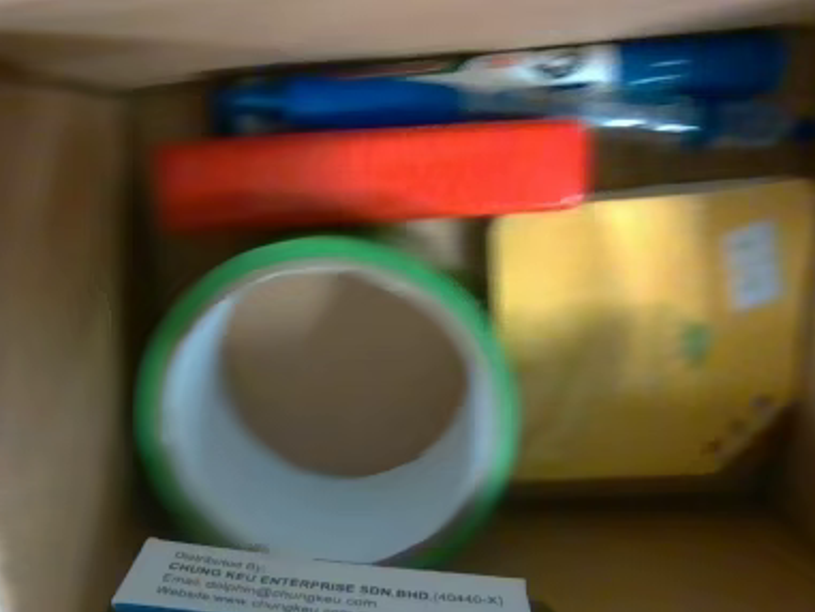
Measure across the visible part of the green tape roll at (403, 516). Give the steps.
Actual size ≈ 9.1 cm
Edge pixels: (139, 380), (518, 415)
Apparent size = √((518 - 139)² + (415 - 380)²) = 381 px
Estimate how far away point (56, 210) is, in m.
0.155
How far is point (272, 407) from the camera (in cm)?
21.6
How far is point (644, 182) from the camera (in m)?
0.179
